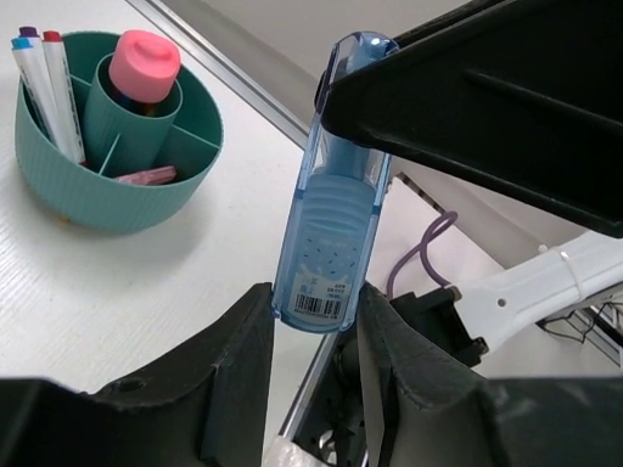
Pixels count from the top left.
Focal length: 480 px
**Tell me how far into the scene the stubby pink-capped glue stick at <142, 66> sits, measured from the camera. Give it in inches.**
12.8

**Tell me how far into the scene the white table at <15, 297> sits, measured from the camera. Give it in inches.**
14.0

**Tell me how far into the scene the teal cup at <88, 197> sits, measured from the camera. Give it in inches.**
13.9

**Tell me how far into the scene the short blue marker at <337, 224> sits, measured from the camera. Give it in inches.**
5.3

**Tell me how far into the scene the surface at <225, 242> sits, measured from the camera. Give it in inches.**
18.7

